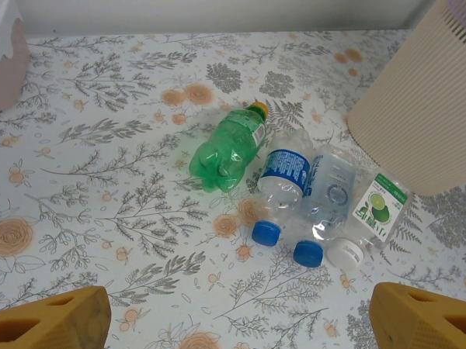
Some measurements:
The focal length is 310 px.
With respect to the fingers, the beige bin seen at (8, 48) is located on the left.
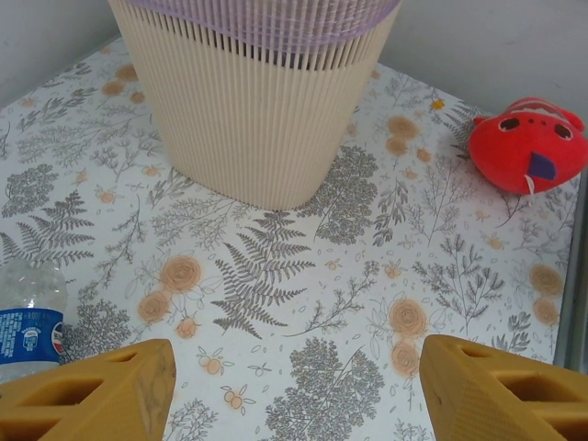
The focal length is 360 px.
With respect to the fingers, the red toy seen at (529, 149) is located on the right.
